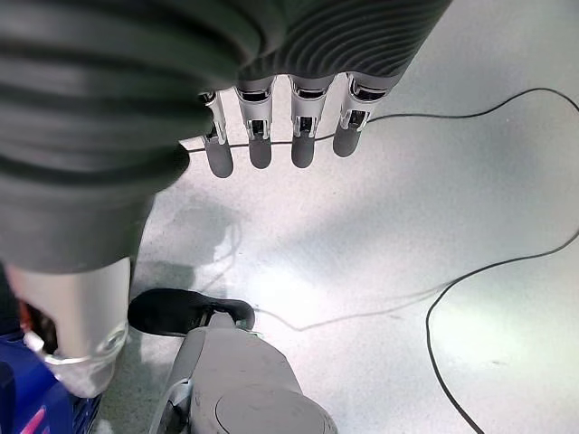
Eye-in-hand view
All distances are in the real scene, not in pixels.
Q: Any idea how far pixel x=469, y=309 is from pixel x=369, y=163?
A: roughly 15.4in
Q: Next, the distance between pixel x=340, y=362 and pixel x=467, y=144.
A: roughly 22.5in
Q: Pixel x=467, y=144 — depth?
A: roughly 26.2in
Q: Tell me the distance between the camera and pixel x=469, y=309.
A: roughly 24.6in
Q: depth of pixel x=168, y=274
A: roughly 20.2in
Q: Any idea how far pixel x=150, y=373 is from pixel x=77, y=42?
A: roughly 21.9in
Q: Which is nearest the camera out of pixel x=150, y=373 and pixel x=340, y=362?
A: pixel x=150, y=373
Q: depth of pixel x=369, y=163
A: roughly 24.0in
